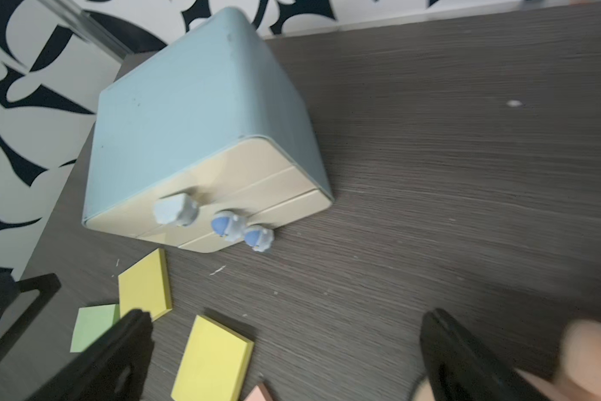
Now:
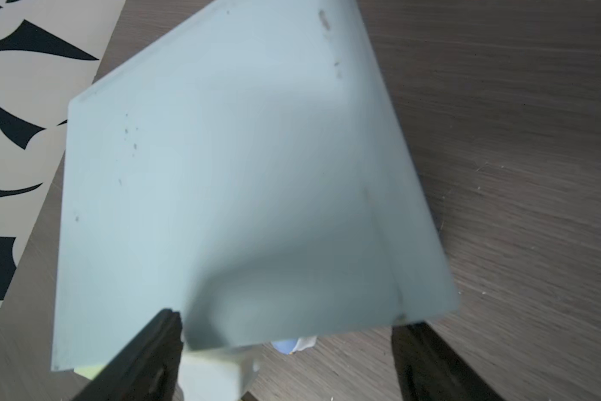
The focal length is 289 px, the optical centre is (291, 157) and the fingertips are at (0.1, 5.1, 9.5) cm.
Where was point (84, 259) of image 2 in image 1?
[110, 163]
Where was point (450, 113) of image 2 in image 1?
[337, 96]
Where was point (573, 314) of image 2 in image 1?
[406, 188]
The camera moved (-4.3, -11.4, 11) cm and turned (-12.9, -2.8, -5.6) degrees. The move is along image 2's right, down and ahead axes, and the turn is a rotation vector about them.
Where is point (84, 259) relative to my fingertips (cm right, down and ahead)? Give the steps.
Match in image 1: (110, 163)
Lens distortion: small
Corrected for the turn = (110, 163) rotated by (12.9, 2.8, 5.6) degrees = (128, 81)
Disparity in y = 81 − 259 = -178 px
Pixels from centre = 81 − 157 = -76 px
Depth = (focal length × move down − pixels from centre × move ahead) ÷ disparity = (289 × (-11.4) − (-76) × 11) ÷ (-178) = (-3294.6 − (-836)) ÷ (-178) = -2458.6 ÷ (-178) = 13.8 cm
Right of the camera ≈ -9.9 cm
Down from the camera ≈ 4.6 cm
Offset = (right, down, depth) − fingertips = (-9.9, 4.6, 13.8) − (0.1, 5.1, 9.5) = (-10.0, -0.5, 4.3) cm
If I closed now, would that point be between the fingertips? no
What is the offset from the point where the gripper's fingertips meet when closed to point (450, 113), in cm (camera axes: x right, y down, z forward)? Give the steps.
Match in image 1: (337, 96)
Lens distortion: small
Corrected for the turn = (337, 96) rotated by (12.9, 2.8, 5.6) degrees = (365, 29)
Disparity in x = 365 − 450 = -85 px
Pixels from centre = 365 − 291 = 74 px
Depth = (focal length × move right − pixels from centre × move ahead) ÷ disparity = (289 × (-4.3) − 74 × 11) ÷ (-85) = (-1242.7 − 814) ÷ (-85) = -2056.7 ÷ (-85) = 24.2 cm
Right of the camera ≈ 13.4 cm
Down from the camera ≈ -3.4 cm
Offset = (right, down, depth) − fingertips = (13.4, -3.4, 24.2) − (0.1, 5.1, 9.5) = (13.3, -8.5, 14.7) cm
If I closed now, would that point be between the fingertips? no
